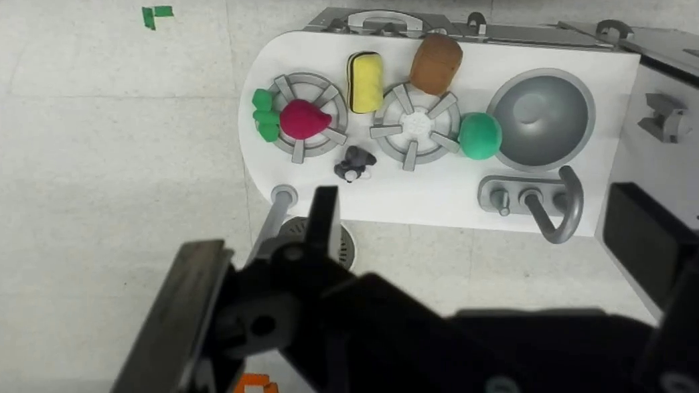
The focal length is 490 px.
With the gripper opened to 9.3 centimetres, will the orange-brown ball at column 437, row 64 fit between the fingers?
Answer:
Yes
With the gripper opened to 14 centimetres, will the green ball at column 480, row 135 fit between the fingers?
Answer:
Yes
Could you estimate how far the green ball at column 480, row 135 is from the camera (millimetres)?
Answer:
681 millimetres
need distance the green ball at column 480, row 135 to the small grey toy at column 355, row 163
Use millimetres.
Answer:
190 millimetres
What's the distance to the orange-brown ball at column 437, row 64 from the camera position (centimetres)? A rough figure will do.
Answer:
64 centimetres
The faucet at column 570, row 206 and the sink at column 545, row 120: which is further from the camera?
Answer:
The sink
